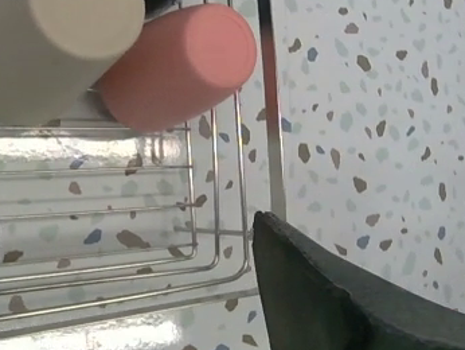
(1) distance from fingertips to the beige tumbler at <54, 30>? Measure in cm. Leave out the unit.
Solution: 12.0
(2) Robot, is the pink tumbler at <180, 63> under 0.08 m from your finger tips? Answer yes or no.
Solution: No
